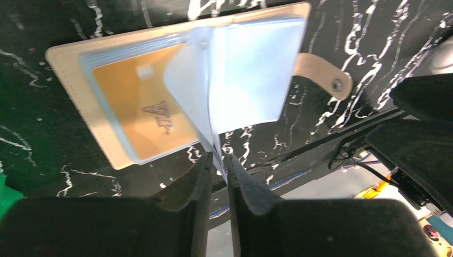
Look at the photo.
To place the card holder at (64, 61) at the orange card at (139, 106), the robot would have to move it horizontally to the right in the image.
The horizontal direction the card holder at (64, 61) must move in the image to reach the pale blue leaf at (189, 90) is right.
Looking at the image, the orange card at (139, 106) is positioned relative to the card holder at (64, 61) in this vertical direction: down.
